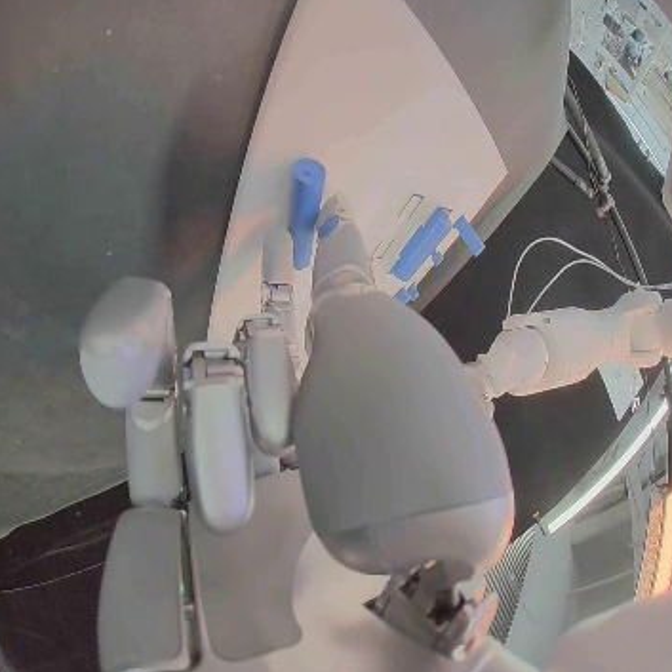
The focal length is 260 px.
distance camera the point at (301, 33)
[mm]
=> 56
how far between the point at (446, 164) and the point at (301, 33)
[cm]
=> 15.6
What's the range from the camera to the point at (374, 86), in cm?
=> 8.7
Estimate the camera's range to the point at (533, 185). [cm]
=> 56.6
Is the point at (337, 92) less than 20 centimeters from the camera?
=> yes
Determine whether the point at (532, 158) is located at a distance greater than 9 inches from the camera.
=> yes
